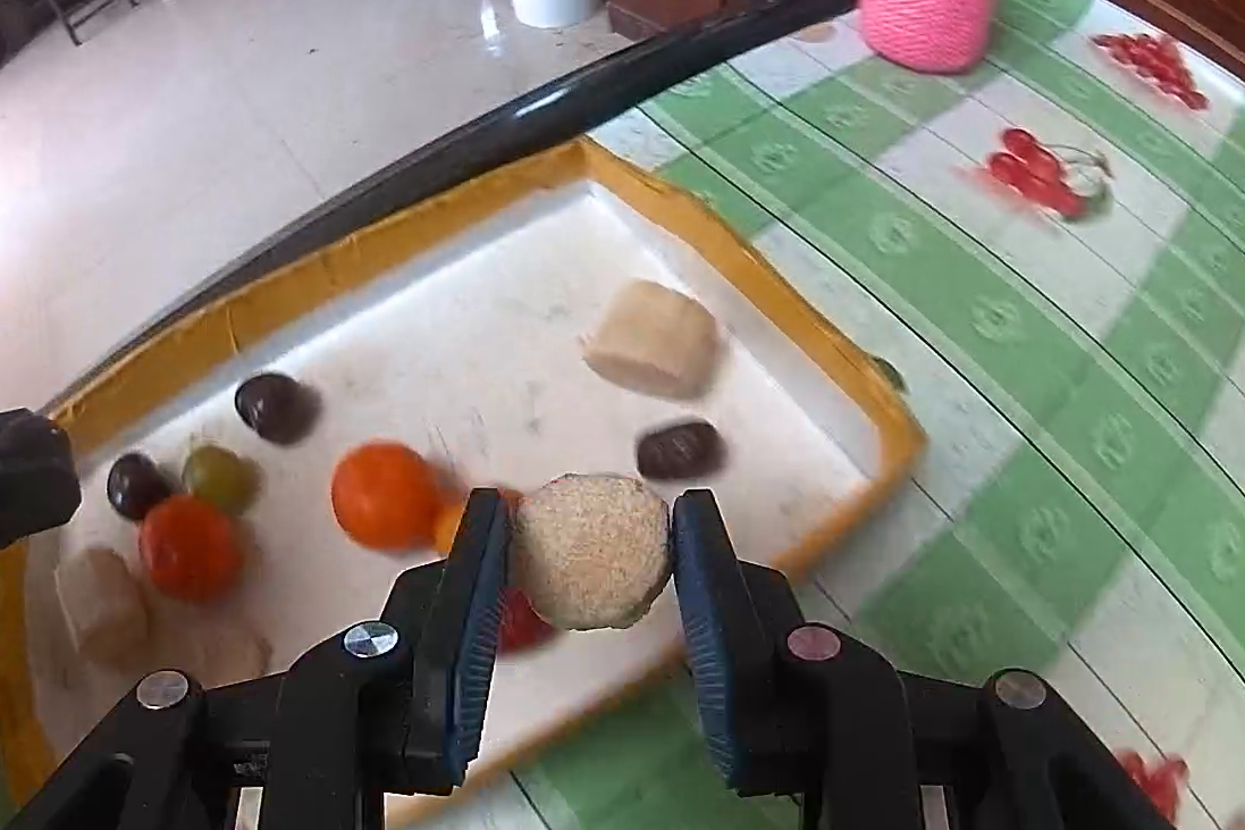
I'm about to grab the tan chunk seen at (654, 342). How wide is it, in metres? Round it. 0.04 m.
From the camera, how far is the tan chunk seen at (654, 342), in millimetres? 217 mm.
